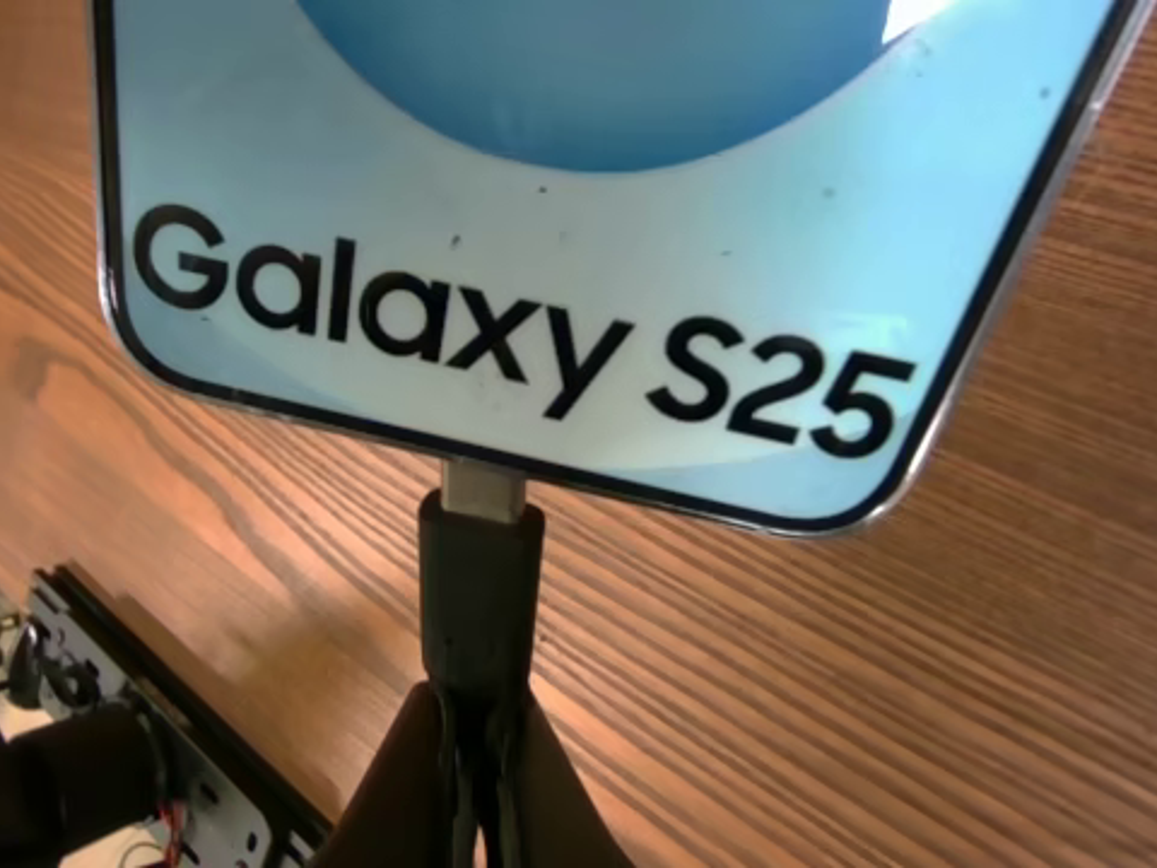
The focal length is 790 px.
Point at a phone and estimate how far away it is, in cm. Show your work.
Position in the image: (591, 242)
Edge pixels: (102, 267), (1013, 267)
Span in pixels = 1013 - 102 = 911 px
True span ≈ 6.8 cm
Depth = focal length · true span / span in pixels = 790 · 6.8 / 911 = 5.9 cm
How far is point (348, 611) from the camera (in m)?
0.37
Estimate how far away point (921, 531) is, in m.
0.23
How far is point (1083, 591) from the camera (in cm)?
21.4
